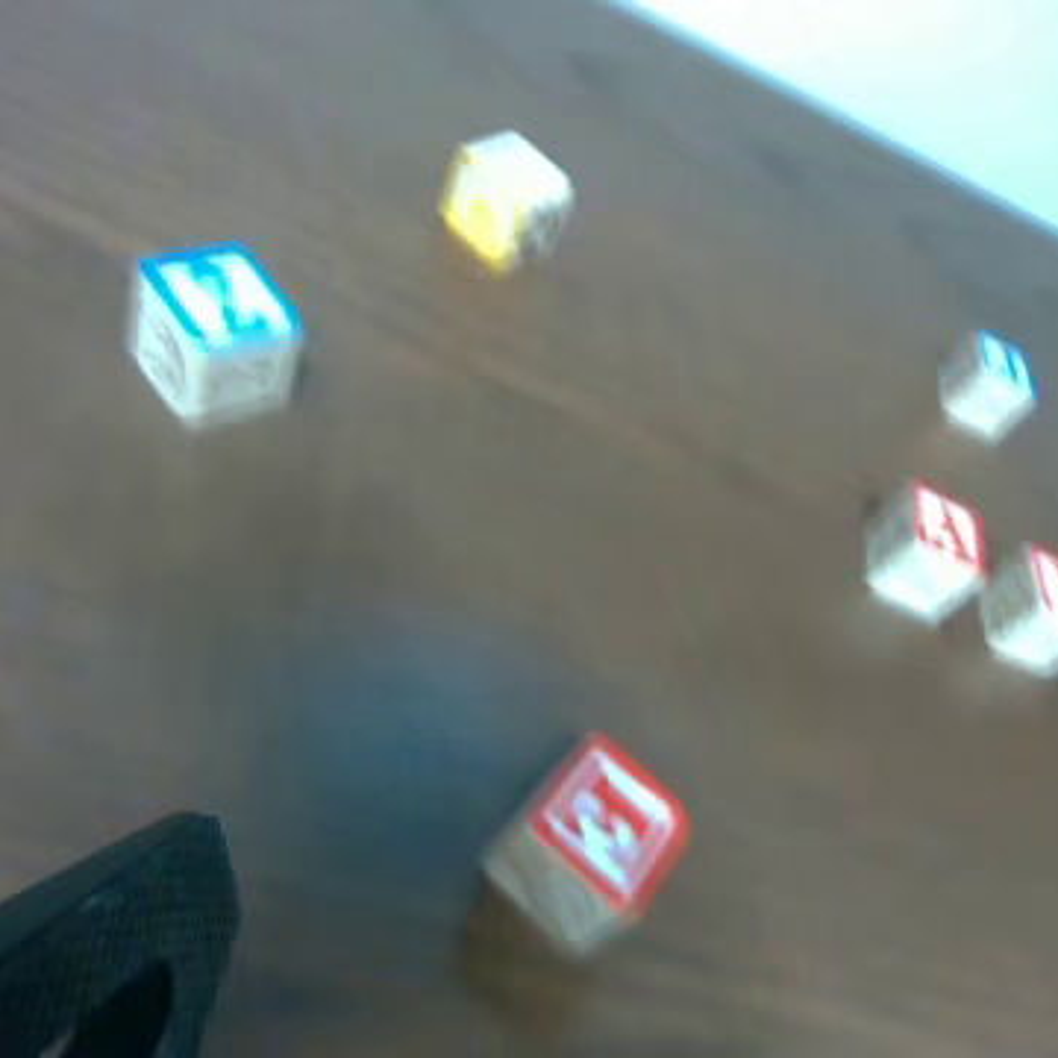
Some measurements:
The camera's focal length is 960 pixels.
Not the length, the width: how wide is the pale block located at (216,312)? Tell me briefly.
About 4.5cm.
